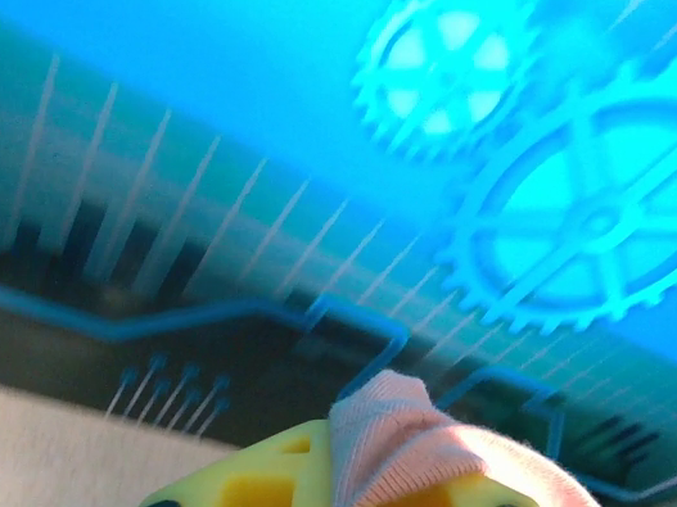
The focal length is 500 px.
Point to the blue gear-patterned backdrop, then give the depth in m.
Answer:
(587, 214), 0.433 m

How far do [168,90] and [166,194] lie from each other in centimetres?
8.6

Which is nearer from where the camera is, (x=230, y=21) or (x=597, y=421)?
(x=230, y=21)

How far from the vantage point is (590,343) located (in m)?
0.549

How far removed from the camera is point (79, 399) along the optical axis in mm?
553

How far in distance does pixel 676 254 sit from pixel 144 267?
1.606 feet

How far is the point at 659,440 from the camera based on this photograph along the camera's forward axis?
697 millimetres

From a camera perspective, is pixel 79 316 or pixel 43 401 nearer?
pixel 79 316

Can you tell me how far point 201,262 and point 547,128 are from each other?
0.992ft

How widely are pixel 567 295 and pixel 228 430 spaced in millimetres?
421

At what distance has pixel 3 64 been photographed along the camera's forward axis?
0.320 meters

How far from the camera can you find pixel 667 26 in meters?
0.334

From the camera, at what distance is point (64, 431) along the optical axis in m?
0.537

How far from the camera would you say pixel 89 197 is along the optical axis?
15.27 inches

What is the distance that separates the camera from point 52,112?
0.342 m

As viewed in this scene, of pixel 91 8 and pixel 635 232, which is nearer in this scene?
pixel 91 8

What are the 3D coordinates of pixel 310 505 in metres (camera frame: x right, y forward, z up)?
(-0.004, 0.063, -0.032)

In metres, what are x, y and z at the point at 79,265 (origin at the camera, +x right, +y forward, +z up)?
(-0.227, 0.430, -0.010)
